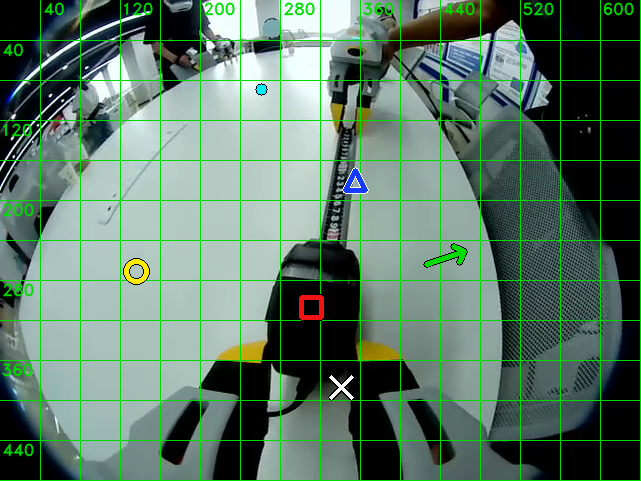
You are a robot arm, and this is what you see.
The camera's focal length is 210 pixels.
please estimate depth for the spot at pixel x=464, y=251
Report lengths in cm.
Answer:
About 20.6 centimetres
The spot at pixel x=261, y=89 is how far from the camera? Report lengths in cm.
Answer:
About 47.3 centimetres
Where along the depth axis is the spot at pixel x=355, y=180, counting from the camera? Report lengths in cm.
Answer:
About 25.6 centimetres
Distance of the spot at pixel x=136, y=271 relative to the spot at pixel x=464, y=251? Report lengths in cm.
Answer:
About 39.6 centimetres
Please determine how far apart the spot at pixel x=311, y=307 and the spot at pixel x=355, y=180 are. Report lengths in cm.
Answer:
About 20.5 centimetres
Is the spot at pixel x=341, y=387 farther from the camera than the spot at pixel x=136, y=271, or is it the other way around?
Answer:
The spot at pixel x=136, y=271
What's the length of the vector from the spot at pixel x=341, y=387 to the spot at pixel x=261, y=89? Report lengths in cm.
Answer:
About 67.4 centimetres
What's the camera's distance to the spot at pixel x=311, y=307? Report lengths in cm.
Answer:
About 9.0 centimetres
